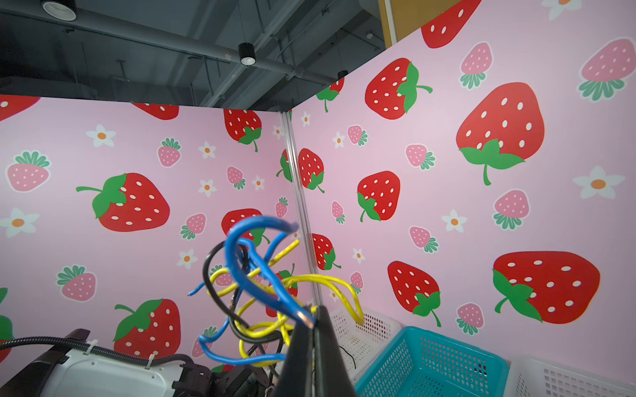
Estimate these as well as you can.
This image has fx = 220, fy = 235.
The point at column 368, row 266 is more remote from the camera than the point at column 547, row 278 by 37 centimeters.
The point at column 85, row 103 is more remote from the camera than the point at column 143, row 369 by 25 centimeters.
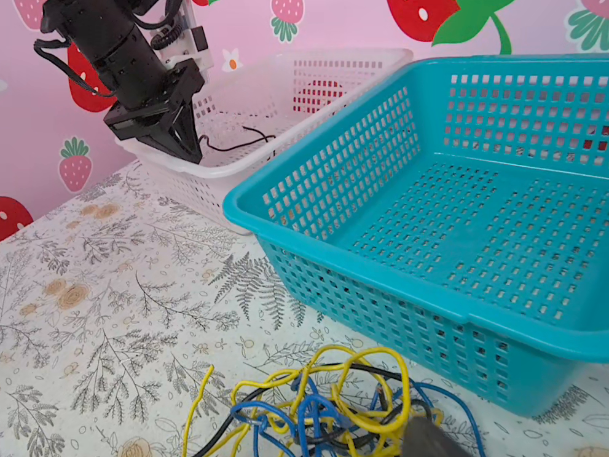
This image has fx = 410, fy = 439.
The point at column 278, row 98 is more remote from the camera than the point at column 370, row 386 by 40 centimeters.
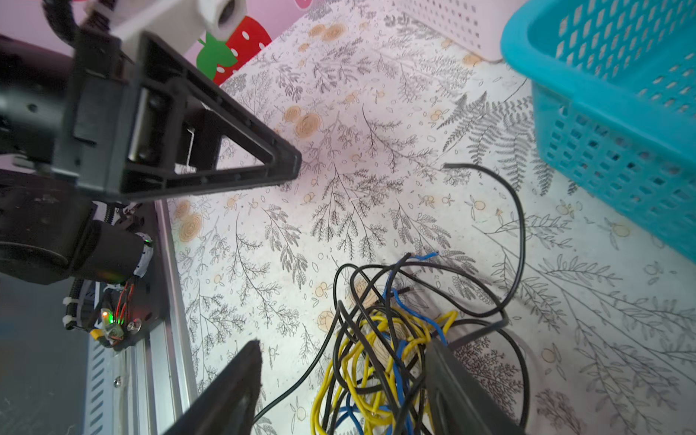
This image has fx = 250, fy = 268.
The point at column 247, row 317 is more remote from the camera than the point at column 203, row 176 by 13 centimeters.
